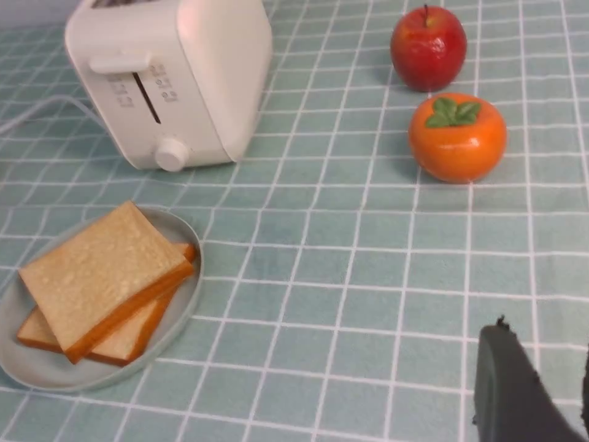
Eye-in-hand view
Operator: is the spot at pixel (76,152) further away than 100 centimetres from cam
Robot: no
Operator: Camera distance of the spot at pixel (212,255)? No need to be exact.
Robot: approx. 51 centimetres
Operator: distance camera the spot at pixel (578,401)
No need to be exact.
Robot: approx. 34 centimetres
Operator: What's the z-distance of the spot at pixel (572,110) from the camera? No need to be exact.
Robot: approx. 53 centimetres
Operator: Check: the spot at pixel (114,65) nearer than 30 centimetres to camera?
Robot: no
